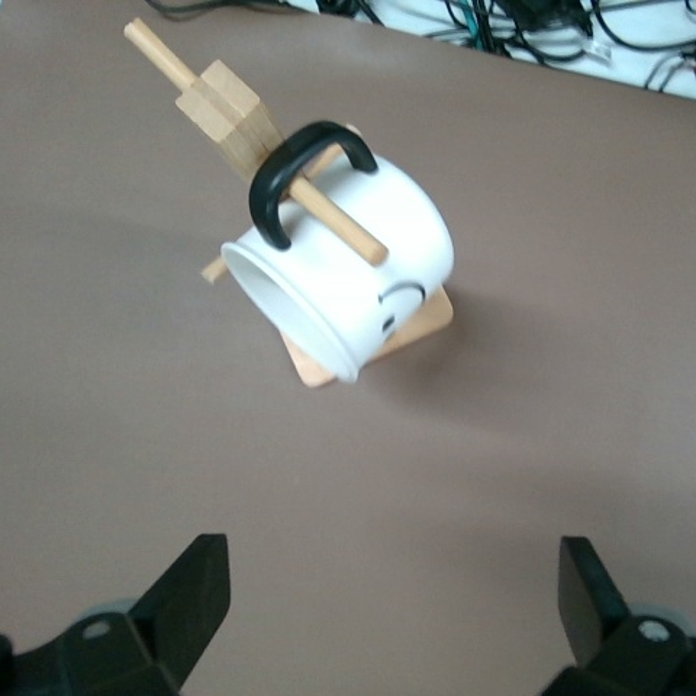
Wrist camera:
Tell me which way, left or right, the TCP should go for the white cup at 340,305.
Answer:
The white cup at 340,305? left.
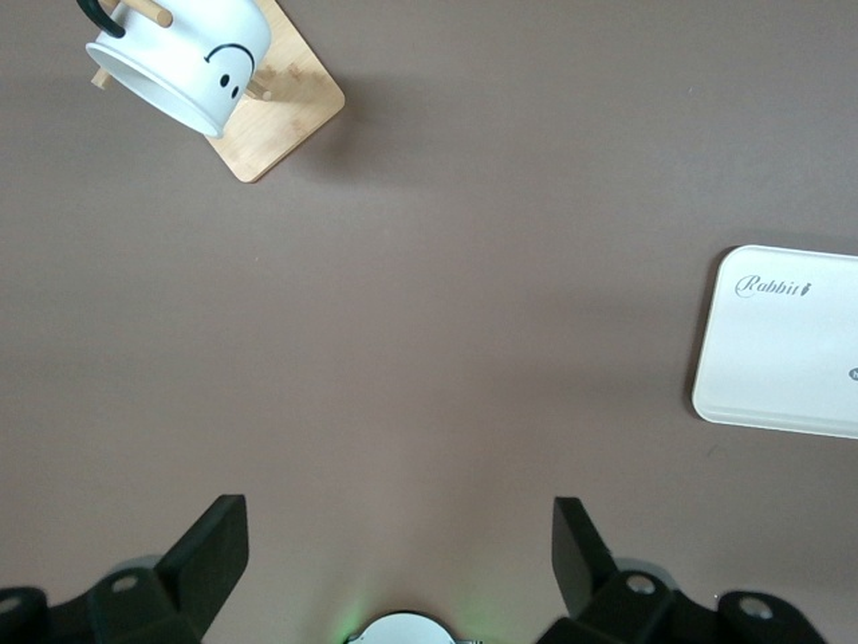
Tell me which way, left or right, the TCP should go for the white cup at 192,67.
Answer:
The white cup at 192,67? left.
